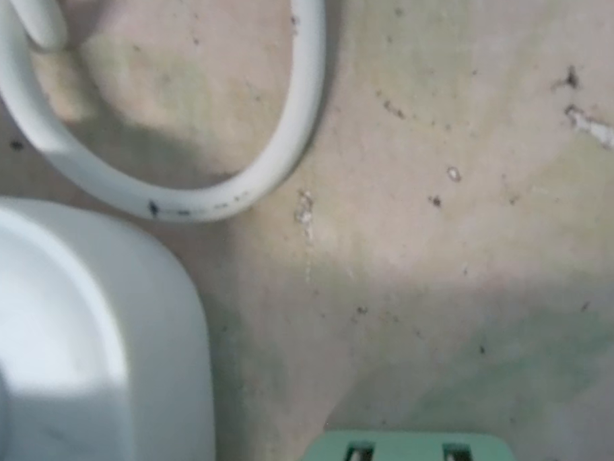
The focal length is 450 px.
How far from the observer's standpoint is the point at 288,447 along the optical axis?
3.77 inches

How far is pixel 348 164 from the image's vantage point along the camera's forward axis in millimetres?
94

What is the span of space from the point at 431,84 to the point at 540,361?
57 millimetres

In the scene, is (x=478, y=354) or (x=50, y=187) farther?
(x=50, y=187)

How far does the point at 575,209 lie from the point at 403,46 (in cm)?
4.6

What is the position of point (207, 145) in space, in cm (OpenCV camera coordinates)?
(-1.9, -1.5, 10.0)

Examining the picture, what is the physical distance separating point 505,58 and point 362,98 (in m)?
0.03

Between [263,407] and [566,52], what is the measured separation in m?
0.09

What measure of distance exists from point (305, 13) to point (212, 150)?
0.102 ft

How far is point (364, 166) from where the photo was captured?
9.3 cm

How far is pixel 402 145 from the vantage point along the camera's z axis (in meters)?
0.09

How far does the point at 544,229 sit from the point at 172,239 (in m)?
0.08

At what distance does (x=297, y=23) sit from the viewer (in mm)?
92

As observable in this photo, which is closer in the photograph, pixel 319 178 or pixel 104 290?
pixel 104 290

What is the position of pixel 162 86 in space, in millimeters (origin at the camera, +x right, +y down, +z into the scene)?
(-28, -26, 103)

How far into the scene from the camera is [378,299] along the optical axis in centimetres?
9.2

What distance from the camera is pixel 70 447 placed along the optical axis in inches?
2.89

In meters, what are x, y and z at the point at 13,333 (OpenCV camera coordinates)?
(-0.042, 0.015, 0.076)

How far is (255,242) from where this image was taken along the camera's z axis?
0.10 metres

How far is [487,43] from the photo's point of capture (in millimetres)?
88
